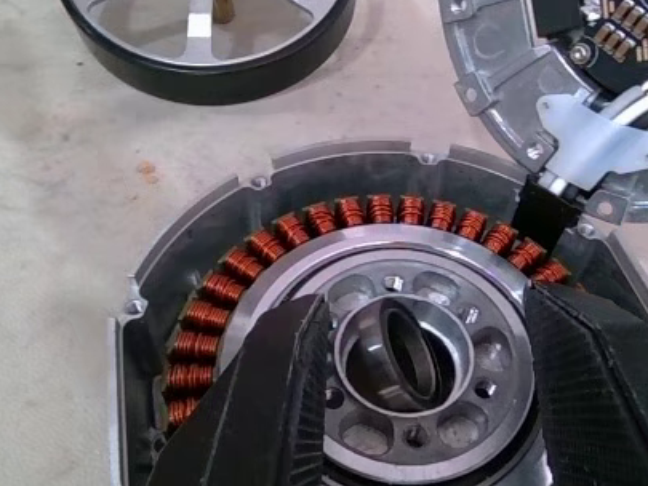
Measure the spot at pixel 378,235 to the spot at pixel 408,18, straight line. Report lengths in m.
0.115 m
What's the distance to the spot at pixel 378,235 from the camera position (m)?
0.122 m
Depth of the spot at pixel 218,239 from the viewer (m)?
0.124 m
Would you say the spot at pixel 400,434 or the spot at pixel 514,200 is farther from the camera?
the spot at pixel 514,200
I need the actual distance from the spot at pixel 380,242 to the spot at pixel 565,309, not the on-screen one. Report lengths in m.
0.046 m
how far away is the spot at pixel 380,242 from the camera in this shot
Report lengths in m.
0.121 m
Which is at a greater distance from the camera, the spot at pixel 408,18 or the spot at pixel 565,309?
the spot at pixel 408,18
